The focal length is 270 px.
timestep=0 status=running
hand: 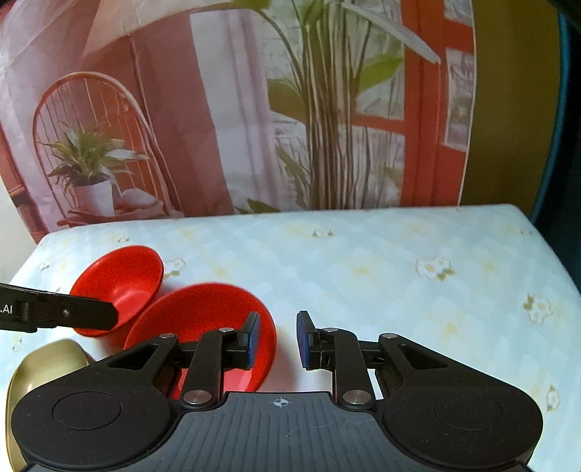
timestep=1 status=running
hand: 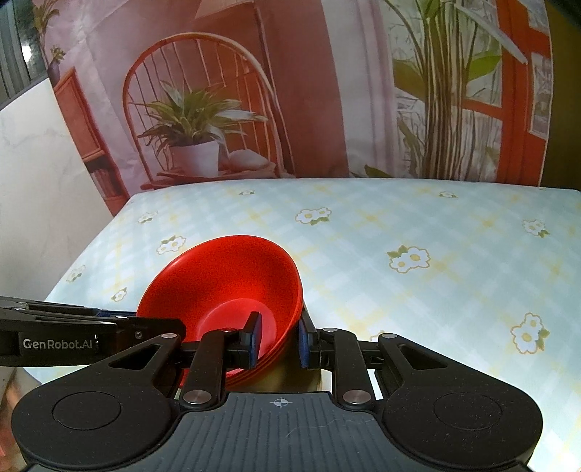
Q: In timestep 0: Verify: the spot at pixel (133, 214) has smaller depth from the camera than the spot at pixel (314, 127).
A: nope
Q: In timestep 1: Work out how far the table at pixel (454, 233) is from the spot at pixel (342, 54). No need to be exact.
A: 13 inches
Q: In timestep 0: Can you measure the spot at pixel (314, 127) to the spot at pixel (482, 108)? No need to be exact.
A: 10 inches
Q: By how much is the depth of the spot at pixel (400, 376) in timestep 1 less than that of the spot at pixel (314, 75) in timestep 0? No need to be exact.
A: 9 inches
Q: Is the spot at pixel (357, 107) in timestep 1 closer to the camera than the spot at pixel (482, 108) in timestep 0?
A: nope
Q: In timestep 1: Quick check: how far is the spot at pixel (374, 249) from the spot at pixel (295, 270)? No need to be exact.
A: 7 inches
